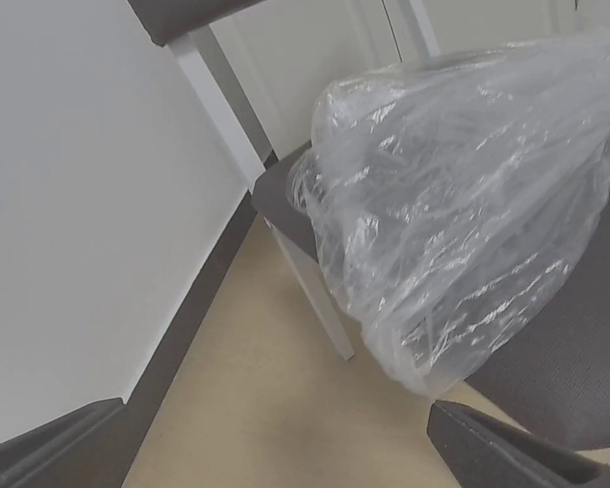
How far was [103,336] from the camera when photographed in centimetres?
61.9

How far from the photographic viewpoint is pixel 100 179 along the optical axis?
64.9cm

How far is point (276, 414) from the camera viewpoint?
1.980ft

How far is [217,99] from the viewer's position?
12.71 inches

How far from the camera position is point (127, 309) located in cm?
68.2

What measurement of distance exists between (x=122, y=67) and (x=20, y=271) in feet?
1.839

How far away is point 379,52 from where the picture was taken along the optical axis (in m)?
0.661

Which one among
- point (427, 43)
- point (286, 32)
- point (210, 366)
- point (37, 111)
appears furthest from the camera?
point (210, 366)

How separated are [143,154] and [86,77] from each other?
235 millimetres

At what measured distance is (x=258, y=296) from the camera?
0.873 metres

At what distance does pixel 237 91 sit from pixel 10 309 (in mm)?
736

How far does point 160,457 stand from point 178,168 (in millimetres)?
732

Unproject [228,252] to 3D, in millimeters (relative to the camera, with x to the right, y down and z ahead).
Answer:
(-239, 28, 1025)

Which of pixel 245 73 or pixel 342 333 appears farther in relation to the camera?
pixel 245 73

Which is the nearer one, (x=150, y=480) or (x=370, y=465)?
(x=370, y=465)

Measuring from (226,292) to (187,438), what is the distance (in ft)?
1.387

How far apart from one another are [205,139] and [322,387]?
0.784 metres

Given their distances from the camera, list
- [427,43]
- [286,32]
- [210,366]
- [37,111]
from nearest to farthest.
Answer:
[427,43] < [37,111] < [286,32] < [210,366]

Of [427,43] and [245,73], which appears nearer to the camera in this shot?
[427,43]

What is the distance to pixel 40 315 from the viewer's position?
0.501m

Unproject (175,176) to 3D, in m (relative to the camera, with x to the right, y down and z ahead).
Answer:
(-0.353, -0.186, 0.857)

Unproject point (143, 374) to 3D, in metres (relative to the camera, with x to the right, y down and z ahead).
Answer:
(-0.371, 0.306, 0.683)

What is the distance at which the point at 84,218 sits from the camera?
609mm
